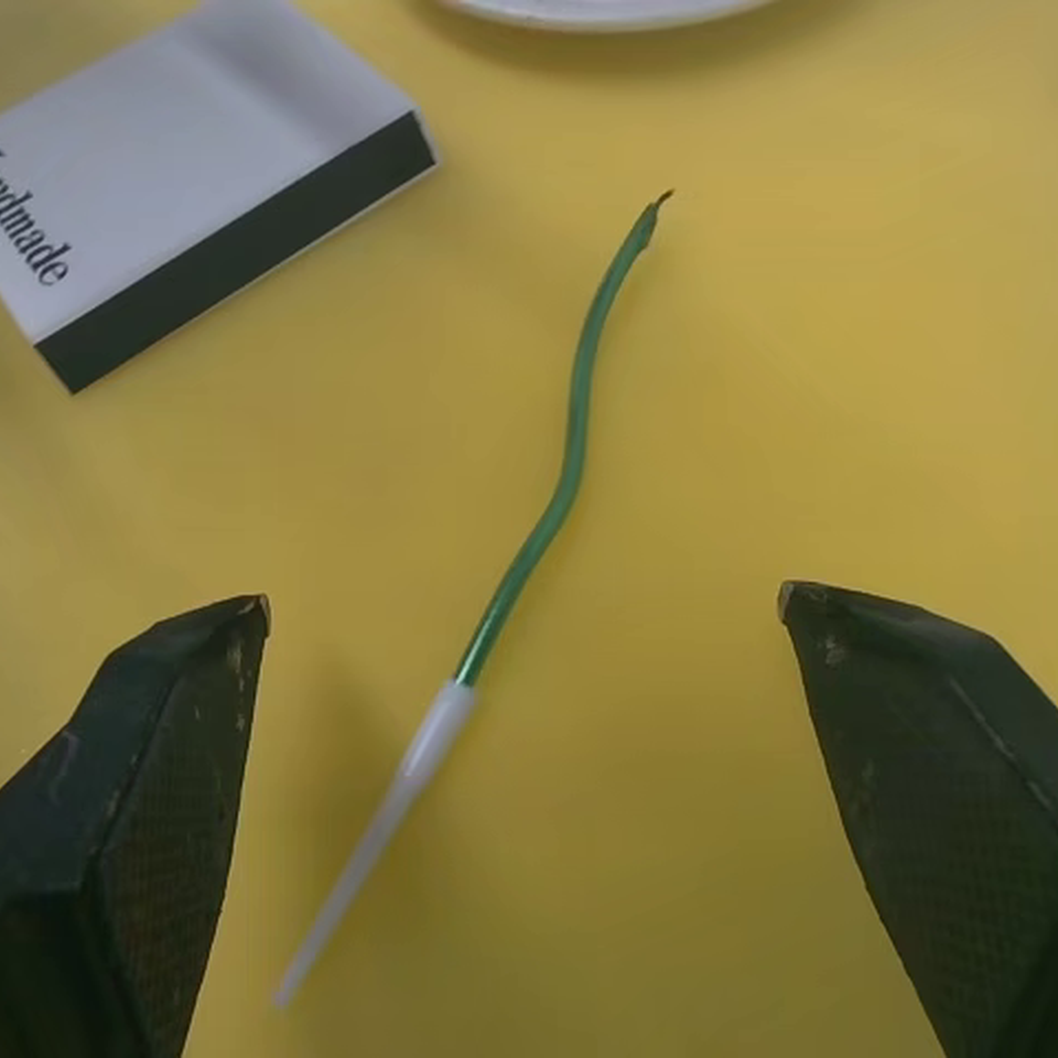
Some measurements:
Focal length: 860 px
Tip to tip, the dark striking strip @ column 375, row 166 measures about 8.1 cm.
